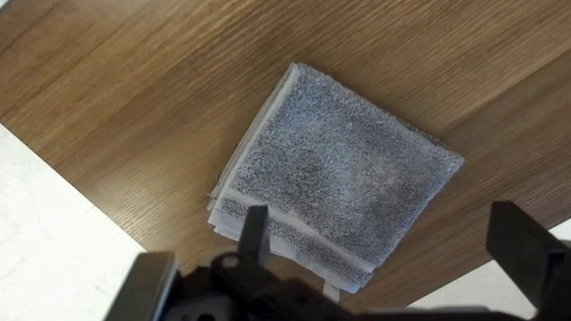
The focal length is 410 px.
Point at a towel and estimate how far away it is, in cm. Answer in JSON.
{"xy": [345, 171], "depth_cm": 34.7}
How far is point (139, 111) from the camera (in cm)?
33.5
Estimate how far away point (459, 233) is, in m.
0.393
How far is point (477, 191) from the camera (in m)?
0.373
